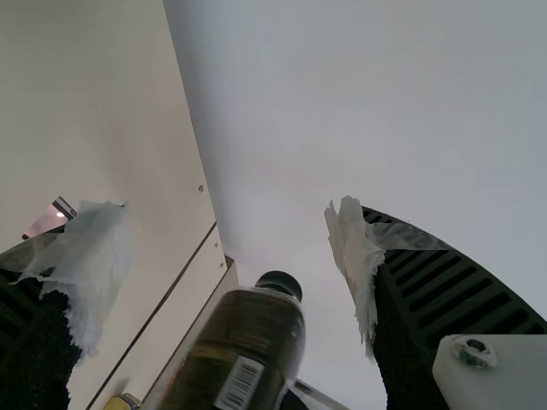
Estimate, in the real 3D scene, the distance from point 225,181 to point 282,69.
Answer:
around 29.6 cm
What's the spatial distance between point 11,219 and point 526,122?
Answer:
around 47.4 cm
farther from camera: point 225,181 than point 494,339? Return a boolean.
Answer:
true
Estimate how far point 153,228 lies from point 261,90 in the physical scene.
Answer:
around 26.4 cm
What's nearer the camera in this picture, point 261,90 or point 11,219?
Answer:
point 11,219
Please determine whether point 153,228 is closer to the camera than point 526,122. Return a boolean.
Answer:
false
